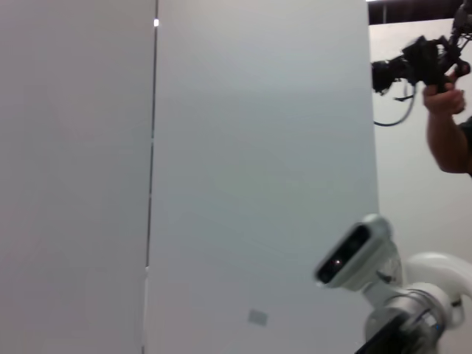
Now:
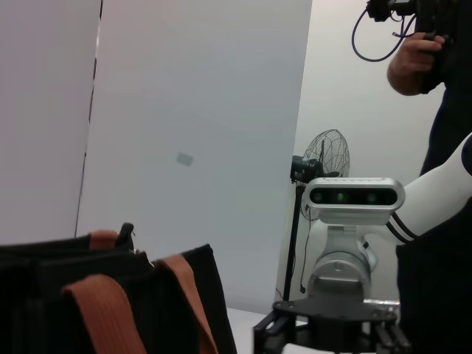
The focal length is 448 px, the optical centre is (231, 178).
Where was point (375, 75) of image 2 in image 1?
[410, 172]
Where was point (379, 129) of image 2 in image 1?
[426, 226]
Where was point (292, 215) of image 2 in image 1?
hidden
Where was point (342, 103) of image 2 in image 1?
[381, 204]
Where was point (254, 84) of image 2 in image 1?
[326, 224]
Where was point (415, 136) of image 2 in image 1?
[466, 229]
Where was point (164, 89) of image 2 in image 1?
[225, 240]
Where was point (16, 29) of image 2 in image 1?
[73, 208]
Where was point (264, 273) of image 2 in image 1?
out of view
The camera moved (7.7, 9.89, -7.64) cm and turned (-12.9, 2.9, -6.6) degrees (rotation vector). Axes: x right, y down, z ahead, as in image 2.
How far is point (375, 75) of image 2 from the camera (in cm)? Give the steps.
Same point in image 1: (410, 172)
Lens distortion: small
Without the rotation = (410, 172) rotated by (12.9, -2.9, 6.6) degrees = (393, 90)
Disparity in x = 393 − 375 = 18 px
Pixels from centre = 393 − 231 = 162 px
Depth = (focal length × move right − pixels from centre × move ahead) / disparity = (448 × 7.7 − 162 × (-7.64)) / 18 = (3449.6 − (-1237.68)) / 18 = 4687.28 / 18 = 260.4 cm
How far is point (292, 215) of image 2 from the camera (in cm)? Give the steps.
Same point in image 1: hidden, so can't triangulate
Depth by eye ≈ 288.6 cm
